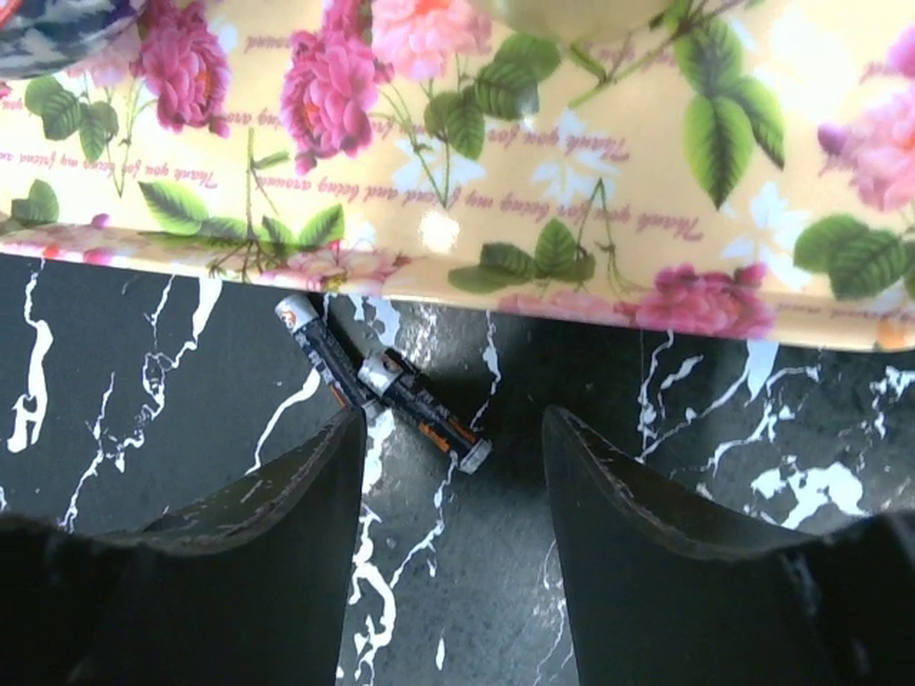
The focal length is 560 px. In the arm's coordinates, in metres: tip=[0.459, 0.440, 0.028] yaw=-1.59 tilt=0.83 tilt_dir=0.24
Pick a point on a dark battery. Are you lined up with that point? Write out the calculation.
Dark battery: pixel (386, 372)
Where the gripper would land if lowered straight down: (465, 415)
Error right in the picture ≈ -0.021 m
Error up in the picture ≈ 0.013 m
Picture right, in the arm's axes = (cos(yaw), sin(yaw)) = (cos(-1.59), sin(-1.59)) = (-0.019, -1.000)
Picture up, in the arm's axes = (-sin(yaw), cos(yaw)) = (1.000, -0.019)
Move = error right × picture right + error up × picture up = -0.021 × (-0.019, -1.000) + 0.013 × (1.000, -0.019) = (0.013, 0.021) m
New position = tip + move = (0.459, 0.440) + (0.013, 0.021) = (0.472, 0.461) m
Length of the move = √(0.013² + 0.021²) = 0.025 m
Lined up (within 0.02 m)? 0.025 ≥ 0.02, so no
